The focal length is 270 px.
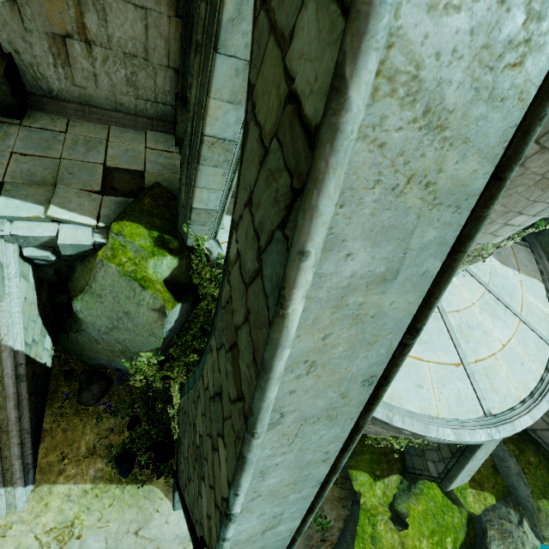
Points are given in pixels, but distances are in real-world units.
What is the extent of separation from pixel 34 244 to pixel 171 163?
3354 mm

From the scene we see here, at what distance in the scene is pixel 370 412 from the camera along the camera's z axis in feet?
5.29

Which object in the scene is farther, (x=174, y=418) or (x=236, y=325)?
(x=174, y=418)

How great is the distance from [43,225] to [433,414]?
907 centimetres

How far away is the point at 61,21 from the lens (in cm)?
510

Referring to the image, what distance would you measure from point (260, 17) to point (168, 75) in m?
6.36

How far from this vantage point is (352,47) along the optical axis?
630mm

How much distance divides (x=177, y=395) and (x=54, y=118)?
690 centimetres

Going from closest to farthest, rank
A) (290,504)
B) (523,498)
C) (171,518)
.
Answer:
(290,504)
(171,518)
(523,498)

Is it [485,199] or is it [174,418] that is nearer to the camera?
[485,199]

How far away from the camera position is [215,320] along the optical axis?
2627 millimetres

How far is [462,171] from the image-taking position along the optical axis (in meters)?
0.96

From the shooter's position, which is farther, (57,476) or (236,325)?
(57,476)

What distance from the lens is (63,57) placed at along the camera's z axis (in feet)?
18.4

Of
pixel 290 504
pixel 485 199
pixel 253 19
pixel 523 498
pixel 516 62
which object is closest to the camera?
pixel 516 62

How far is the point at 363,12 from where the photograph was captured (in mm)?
600

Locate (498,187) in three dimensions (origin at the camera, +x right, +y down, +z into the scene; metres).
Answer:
(0.82, -0.32, 1.01)

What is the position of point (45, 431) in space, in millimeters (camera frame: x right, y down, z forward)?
(-5326, 3634, 6371)

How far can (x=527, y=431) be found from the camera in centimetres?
840

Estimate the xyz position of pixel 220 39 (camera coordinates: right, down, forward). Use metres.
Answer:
(-0.55, -2.40, 2.80)

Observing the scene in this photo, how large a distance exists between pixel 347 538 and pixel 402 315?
30.3 feet

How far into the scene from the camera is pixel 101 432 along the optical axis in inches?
264

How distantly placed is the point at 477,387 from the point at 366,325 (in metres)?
8.00
